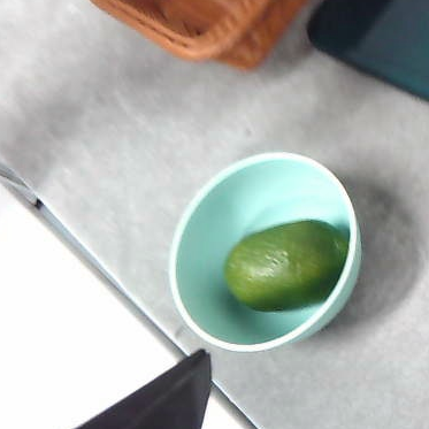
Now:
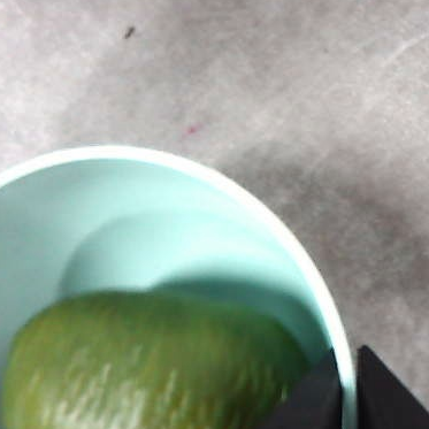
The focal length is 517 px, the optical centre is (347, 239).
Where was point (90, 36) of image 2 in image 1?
[230, 136]
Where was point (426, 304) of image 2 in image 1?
[392, 202]
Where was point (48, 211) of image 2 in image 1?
[235, 177]
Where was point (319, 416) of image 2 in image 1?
on the gripper
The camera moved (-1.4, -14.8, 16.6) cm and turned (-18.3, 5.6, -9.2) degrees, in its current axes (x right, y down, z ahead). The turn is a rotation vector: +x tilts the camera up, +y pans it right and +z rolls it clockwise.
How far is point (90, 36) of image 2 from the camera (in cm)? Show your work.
In image 1: (230, 136)
Lens distortion: small
Corrected for the turn = (230, 136) rotated by (18.3, -5.6, 9.2) degrees = (191, -86)
Parallax in y = -86 - 36 = -122 px
Pixels from centre = -86 - 239 = -325 px
Depth = (focal length · move down - pixels from centre · move ahead) / parallax = (517 · (-14.8) - (-325) · 16.6) / (-122) = (-7651.6 - (-5395)) / (-122) = -2256.6 / (-122) = 18.5 cm
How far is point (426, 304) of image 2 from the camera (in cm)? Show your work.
In image 1: (392, 202)
Lens distortion: small
Corrected for the turn = (392, 202) rotated by (18.3, -5.6, 9.2) degrees = (362, 32)
Parallax in y = 32 - 304 = -272 px
Pixels from centre = 32 - 239 = -207 px
Depth = (focal length · move down - pixels from centre · move ahead) / parallax = (517 · (-14.8) - (-207) · 16.6) / (-272) = (-7651.6 - (-3436.2)) / (-272) = -4215.4 / (-272) = 15.5 cm
